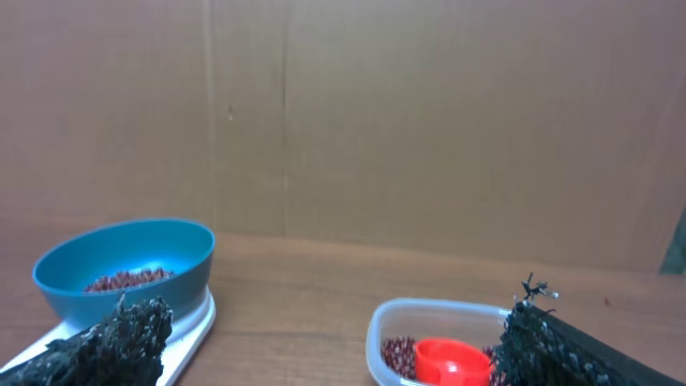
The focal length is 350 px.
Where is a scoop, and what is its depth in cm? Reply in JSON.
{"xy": [463, 364], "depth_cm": 31.5}
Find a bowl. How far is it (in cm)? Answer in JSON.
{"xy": [134, 246], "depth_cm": 43.9}
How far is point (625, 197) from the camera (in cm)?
55.9
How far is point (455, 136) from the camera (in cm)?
56.9
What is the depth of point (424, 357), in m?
0.320
